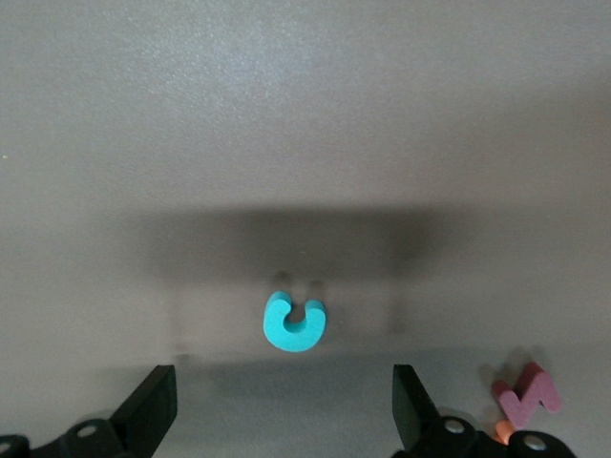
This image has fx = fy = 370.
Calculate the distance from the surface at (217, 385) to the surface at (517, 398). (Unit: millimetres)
134

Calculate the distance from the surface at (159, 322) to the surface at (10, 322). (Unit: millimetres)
59

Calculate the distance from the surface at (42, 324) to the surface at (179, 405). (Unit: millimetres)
65

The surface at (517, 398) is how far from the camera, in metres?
0.164

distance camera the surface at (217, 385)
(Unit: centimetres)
15.9

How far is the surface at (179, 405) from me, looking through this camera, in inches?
6.3

